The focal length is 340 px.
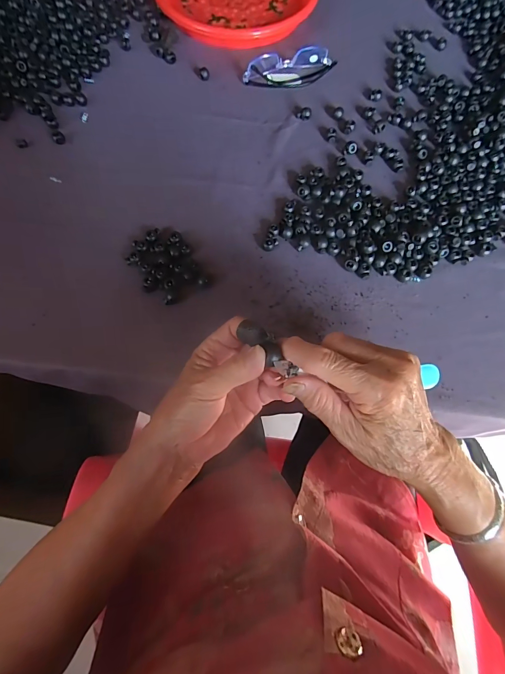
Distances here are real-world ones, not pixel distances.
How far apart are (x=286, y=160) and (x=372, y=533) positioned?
456 millimetres

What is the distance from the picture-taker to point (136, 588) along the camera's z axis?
302 millimetres

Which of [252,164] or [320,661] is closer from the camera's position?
[320,661]

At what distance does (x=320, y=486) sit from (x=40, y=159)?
0.539m

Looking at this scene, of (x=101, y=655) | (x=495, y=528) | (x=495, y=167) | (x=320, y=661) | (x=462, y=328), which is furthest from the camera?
(x=495, y=167)

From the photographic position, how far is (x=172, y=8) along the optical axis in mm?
528

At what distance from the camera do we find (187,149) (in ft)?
1.505

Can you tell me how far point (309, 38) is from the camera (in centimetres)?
54.3

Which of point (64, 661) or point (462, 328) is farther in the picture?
point (462, 328)

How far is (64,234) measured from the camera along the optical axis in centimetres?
40.6

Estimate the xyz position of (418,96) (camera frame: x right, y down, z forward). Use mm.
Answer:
(243, -352, 500)

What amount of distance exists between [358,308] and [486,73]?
1.489 feet

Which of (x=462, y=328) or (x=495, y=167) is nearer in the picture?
(x=462, y=328)

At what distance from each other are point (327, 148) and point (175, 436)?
42.2cm

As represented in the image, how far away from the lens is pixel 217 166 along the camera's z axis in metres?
0.453

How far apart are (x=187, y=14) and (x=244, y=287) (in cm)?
48.0

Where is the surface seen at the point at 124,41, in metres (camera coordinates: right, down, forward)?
(-0.196, -0.452, 0.522)

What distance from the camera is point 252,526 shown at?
313 millimetres

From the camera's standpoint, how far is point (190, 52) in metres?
0.518

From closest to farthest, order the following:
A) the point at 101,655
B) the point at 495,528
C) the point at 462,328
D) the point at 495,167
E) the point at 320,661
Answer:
1. the point at 320,661
2. the point at 495,528
3. the point at 101,655
4. the point at 462,328
5. the point at 495,167

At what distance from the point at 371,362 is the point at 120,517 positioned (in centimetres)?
21.8

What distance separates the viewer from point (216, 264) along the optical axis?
1.305ft

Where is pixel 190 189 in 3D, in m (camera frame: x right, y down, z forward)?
(-0.079, -0.189, 0.438)
